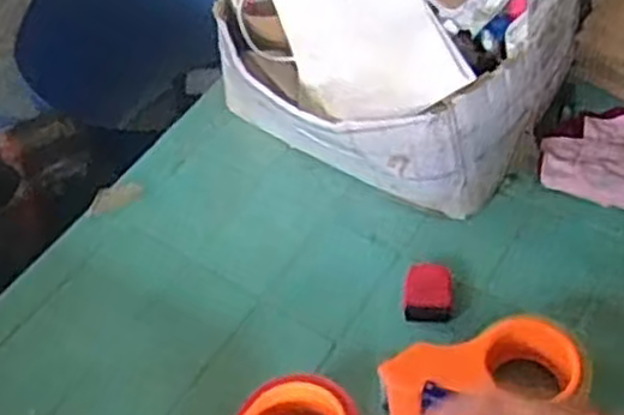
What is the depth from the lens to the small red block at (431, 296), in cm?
78.0
